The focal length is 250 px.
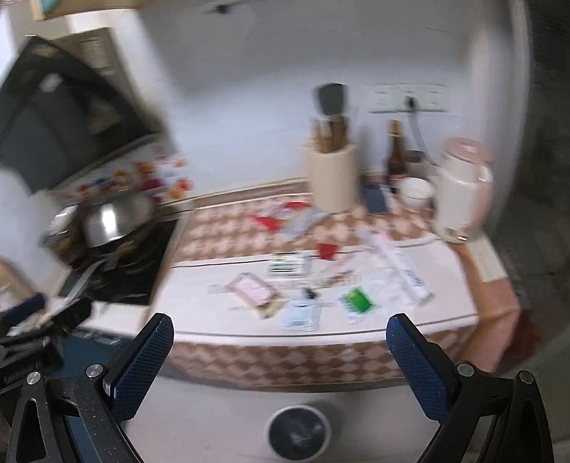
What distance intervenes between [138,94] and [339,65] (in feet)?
2.125

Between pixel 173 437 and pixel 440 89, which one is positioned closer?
pixel 440 89

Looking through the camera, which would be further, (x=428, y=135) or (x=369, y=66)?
(x=428, y=135)

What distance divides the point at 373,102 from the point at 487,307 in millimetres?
622

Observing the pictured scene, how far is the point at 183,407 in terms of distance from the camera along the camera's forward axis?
43.39 inches

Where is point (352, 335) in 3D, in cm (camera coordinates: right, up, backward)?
(14.5, -21.9, -49.7)

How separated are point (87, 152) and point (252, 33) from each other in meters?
0.751

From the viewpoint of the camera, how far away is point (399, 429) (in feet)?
2.700

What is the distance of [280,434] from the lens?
812mm

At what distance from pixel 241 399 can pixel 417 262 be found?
110.3 cm

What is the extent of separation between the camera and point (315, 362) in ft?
1.906

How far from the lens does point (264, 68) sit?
2.015 ft

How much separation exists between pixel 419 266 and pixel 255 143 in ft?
2.010

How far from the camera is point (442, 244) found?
58.1 centimetres

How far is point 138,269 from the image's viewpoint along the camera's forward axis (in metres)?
0.793

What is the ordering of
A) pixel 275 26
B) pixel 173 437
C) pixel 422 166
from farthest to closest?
pixel 173 437, pixel 422 166, pixel 275 26

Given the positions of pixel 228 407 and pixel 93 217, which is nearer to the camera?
pixel 93 217

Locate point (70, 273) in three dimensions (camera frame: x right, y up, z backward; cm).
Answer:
(-104.3, -19.4, -90.8)

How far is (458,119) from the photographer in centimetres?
60.9

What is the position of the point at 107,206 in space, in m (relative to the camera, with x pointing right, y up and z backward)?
(-0.580, 0.087, -0.691)

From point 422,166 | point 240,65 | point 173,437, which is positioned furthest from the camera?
point 173,437

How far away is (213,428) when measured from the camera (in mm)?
1003

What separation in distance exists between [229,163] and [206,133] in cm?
13.8
